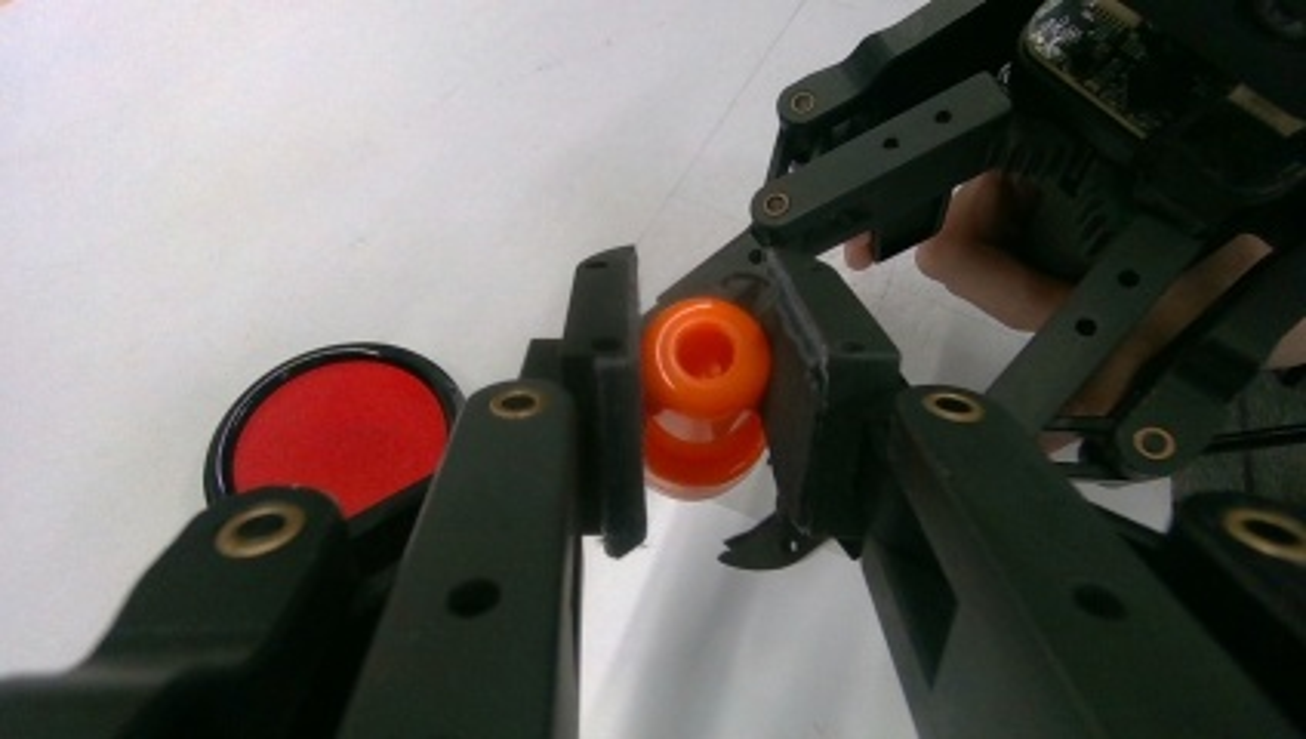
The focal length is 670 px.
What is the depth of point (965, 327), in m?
0.247
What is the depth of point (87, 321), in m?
0.205
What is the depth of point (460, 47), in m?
0.306
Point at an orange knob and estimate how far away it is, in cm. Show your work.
Pixel: (703, 340)
Opposite edges: (706, 300), (706, 497)
Apparent size = 497 − 300 = 197 px
True size ≈ 3.3 cm
Depth = focal length × true size ÷ apparent size = 670 × 3.3 ÷ 197 = 11.2 cm
